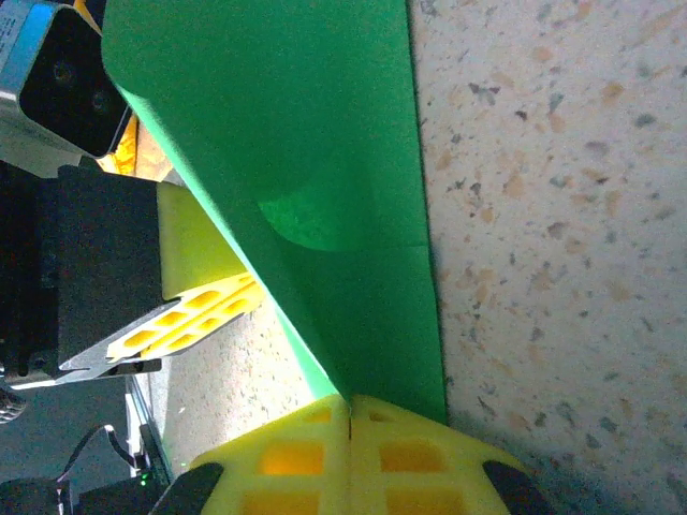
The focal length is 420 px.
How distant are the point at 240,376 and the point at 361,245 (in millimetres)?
118

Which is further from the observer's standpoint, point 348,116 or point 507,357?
point 348,116

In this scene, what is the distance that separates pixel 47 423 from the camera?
604mm

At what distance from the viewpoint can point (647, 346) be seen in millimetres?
54

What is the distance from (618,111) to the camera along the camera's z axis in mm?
55

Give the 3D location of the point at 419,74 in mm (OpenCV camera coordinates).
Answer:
(15, -38, 85)

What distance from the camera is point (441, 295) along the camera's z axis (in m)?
0.084

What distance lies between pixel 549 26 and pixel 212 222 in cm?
9.6

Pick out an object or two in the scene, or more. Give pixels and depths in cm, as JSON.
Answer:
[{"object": "paper", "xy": [323, 141], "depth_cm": 9.9}]

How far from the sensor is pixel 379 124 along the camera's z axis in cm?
9.1

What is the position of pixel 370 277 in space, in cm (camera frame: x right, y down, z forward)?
(0.6, 0.4, 9.6)

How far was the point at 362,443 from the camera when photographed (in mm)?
69

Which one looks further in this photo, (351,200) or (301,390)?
(301,390)

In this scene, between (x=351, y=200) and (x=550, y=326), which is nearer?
(x=550, y=326)

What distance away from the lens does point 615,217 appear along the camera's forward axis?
5.6 cm

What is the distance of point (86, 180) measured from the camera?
12.3 cm

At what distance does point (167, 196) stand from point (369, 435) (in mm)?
87
